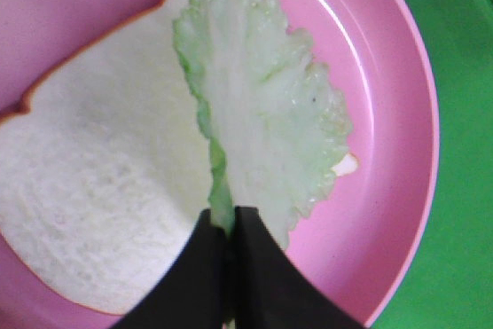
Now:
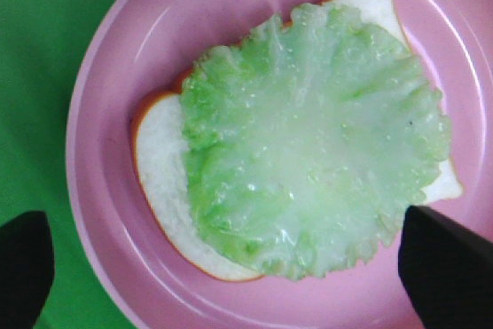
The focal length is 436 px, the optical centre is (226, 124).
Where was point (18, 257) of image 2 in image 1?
on the gripper
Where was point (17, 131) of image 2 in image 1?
out of view
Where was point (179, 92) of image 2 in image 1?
[26, 112]
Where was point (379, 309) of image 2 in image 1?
hidden
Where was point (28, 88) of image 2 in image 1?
out of view
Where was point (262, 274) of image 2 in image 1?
hidden
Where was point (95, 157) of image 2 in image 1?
out of view
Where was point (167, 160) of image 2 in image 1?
[23, 192]
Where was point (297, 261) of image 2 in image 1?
hidden
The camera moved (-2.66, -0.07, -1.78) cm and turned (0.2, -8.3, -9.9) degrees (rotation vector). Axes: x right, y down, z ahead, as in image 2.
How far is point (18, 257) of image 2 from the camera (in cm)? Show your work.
In image 1: it moves with the camera, so can't triangulate
Depth by eye ≈ 10.2 cm
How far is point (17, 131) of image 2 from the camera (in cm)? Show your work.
In image 1: out of view, so can't triangulate
Depth by eye ≈ 19.2 cm
